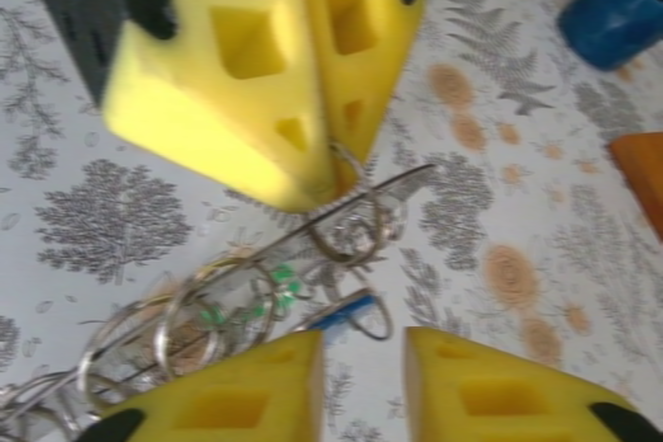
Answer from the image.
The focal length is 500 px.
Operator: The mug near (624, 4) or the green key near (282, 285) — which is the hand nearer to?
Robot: green key
